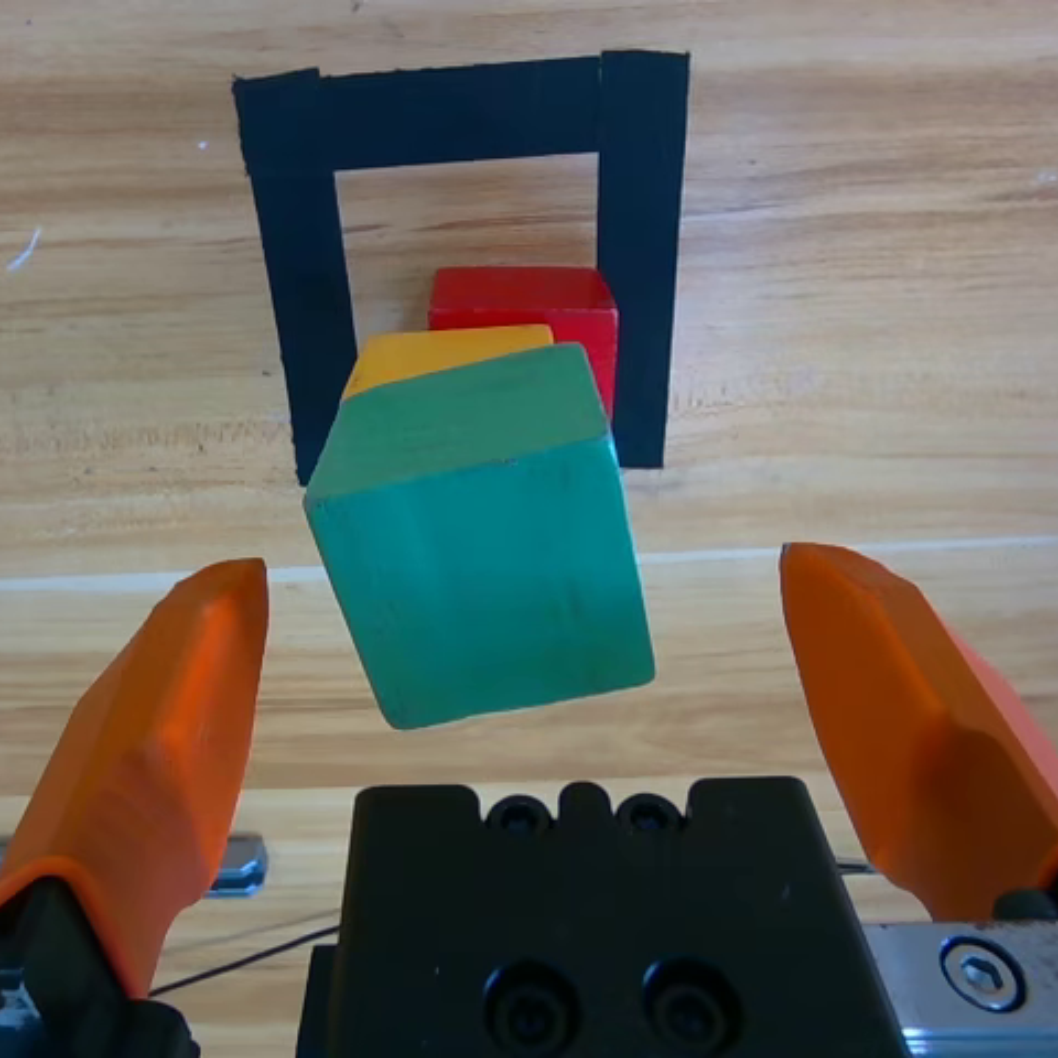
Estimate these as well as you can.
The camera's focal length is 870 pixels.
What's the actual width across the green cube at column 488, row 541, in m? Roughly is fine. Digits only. 0.04
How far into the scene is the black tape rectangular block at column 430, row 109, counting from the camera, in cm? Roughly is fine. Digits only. 20
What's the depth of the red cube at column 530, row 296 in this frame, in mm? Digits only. 188
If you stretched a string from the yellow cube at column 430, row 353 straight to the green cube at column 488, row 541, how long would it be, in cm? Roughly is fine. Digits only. 5
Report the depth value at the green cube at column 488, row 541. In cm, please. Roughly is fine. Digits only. 11
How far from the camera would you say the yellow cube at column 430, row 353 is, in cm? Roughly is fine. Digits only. 15
